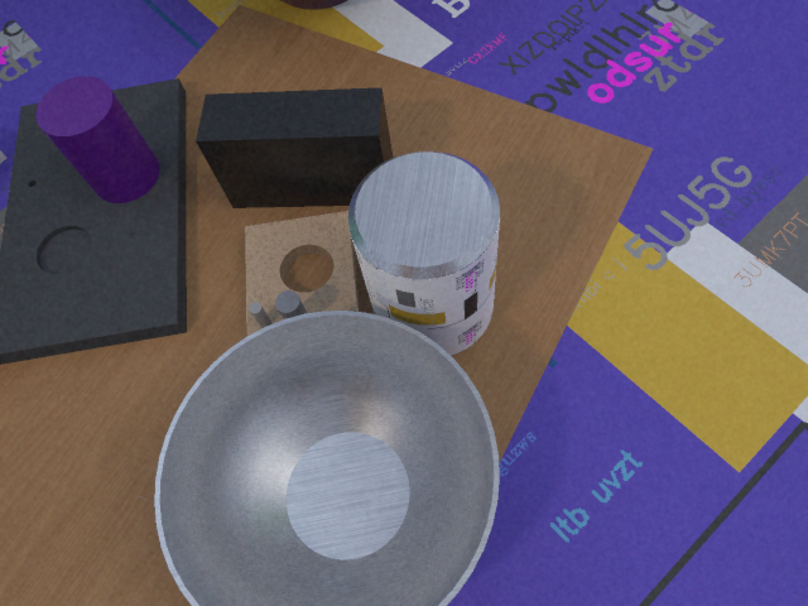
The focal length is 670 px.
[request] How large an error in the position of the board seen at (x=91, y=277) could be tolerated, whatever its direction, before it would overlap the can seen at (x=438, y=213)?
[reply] ~121mm
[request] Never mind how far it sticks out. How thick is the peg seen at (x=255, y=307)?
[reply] ~7mm
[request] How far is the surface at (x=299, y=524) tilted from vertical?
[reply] ~89°
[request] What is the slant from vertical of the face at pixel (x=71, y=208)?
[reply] ~90°
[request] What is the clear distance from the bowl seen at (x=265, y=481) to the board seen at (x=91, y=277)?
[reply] ~76mm
